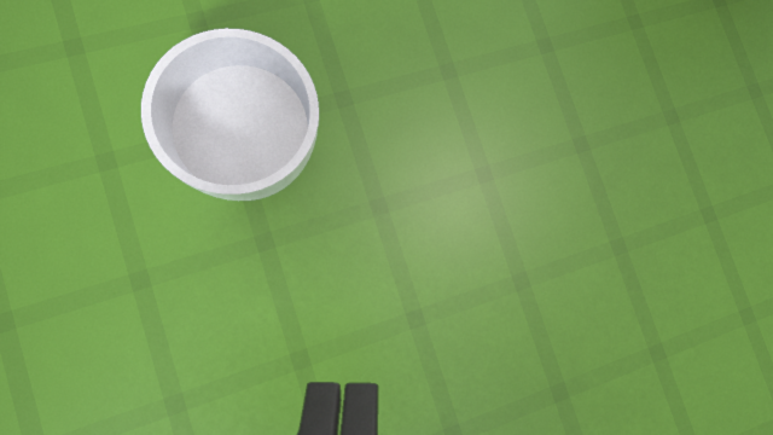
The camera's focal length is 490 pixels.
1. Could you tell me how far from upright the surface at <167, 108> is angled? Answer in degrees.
Approximately 4°.
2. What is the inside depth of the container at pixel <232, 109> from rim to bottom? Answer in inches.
Approximately 0.8 in.
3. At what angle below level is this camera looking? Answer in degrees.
Approximately 79°.
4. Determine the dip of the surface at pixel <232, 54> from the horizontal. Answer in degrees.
Approximately 86°.
